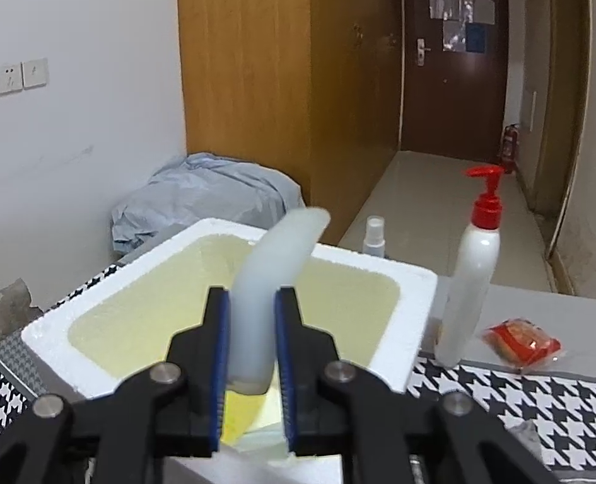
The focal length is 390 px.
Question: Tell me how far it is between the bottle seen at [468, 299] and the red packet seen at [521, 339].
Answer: about 11.2 centimeters

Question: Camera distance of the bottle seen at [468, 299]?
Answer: about 32.5 centimeters

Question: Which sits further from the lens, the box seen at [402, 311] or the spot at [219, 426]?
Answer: the box seen at [402, 311]

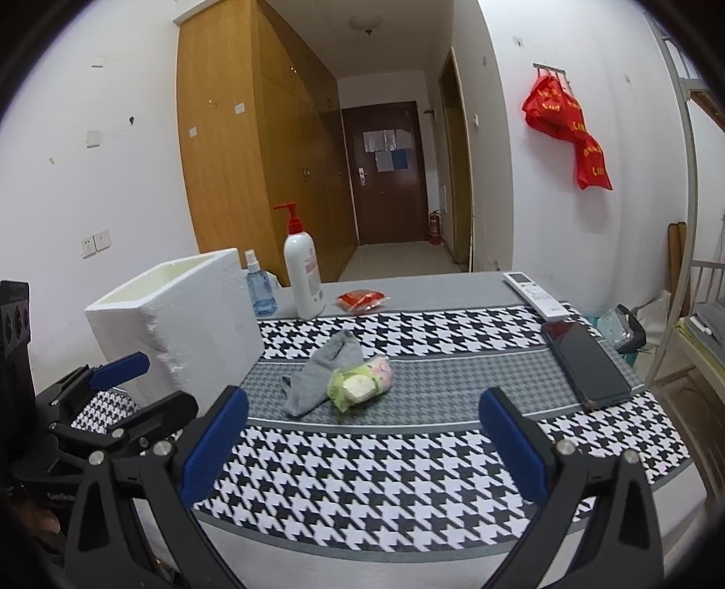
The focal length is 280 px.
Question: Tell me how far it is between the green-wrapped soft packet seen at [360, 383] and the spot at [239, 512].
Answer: about 17.2 centimeters

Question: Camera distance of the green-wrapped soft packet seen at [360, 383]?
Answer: about 26.7 centimeters

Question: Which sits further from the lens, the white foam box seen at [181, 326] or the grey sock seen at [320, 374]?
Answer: the grey sock

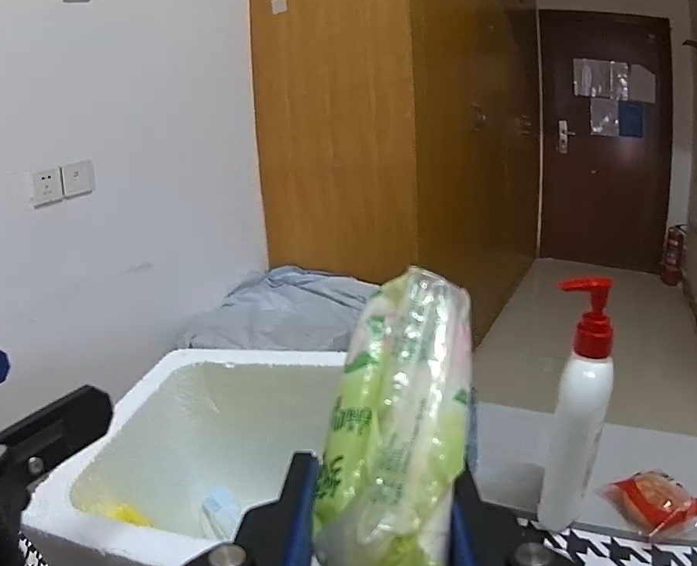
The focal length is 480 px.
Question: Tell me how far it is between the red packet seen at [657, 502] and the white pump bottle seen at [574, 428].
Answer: about 12.3 centimeters

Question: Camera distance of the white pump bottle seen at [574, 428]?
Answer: about 28.4 centimeters

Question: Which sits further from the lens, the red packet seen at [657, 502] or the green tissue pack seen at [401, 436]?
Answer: the red packet

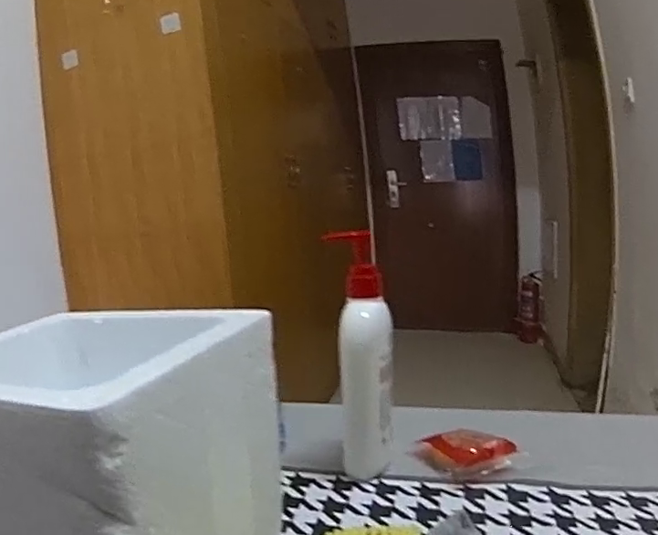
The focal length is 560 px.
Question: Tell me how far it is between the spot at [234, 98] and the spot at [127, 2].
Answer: about 44.9 centimeters

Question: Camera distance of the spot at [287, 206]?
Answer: about 212.7 centimeters

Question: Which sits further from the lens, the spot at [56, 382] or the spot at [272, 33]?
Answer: the spot at [272, 33]

